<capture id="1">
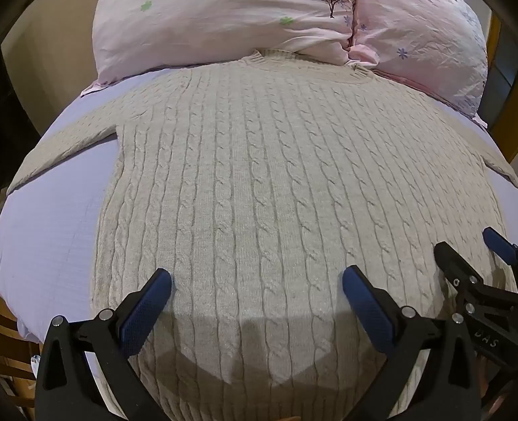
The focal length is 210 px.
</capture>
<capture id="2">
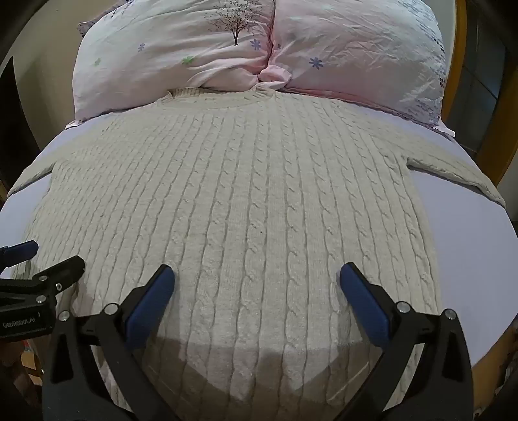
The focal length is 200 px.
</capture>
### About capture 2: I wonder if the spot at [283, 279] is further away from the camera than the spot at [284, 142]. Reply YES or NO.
NO.

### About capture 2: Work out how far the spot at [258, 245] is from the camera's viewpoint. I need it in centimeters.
The picture puts the spot at [258, 245] at a depth of 13.9 centimeters.

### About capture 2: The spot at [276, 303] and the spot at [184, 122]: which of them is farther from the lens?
Seen from the camera, of the spot at [276, 303] and the spot at [184, 122] the further one is the spot at [184, 122].

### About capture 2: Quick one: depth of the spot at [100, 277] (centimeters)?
The spot at [100, 277] has a depth from the camera of 11.4 centimeters.

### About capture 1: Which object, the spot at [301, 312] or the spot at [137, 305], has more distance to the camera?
Out of the spot at [301, 312] and the spot at [137, 305], the one further from the camera is the spot at [301, 312].

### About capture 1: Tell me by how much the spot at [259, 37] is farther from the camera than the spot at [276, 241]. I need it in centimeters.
Seen from the camera, the spot at [259, 37] lies further off than the spot at [276, 241] by about 11.4 centimeters.

